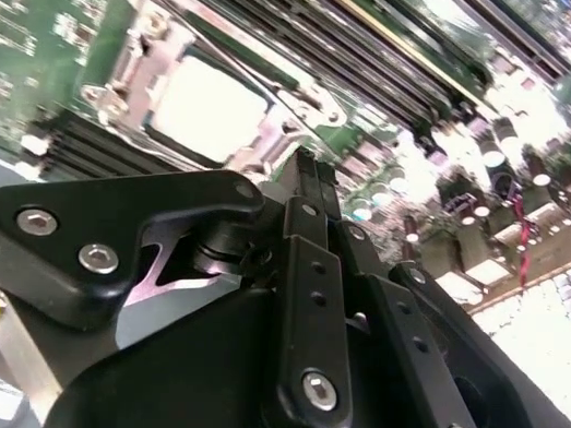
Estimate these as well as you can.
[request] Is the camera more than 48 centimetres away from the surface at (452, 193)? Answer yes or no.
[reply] No
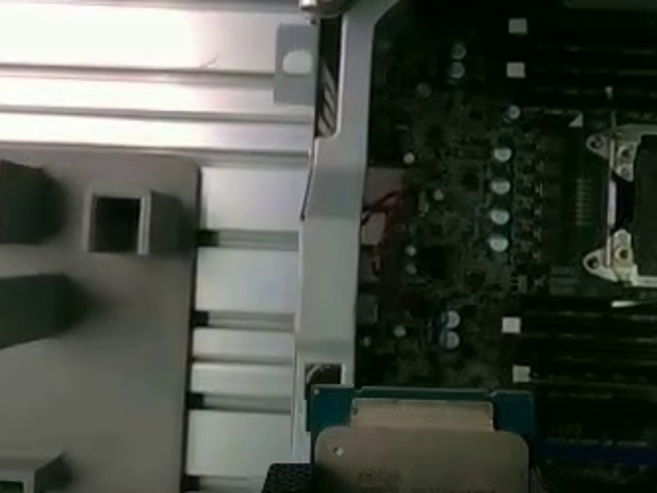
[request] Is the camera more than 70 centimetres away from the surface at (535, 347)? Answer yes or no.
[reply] No
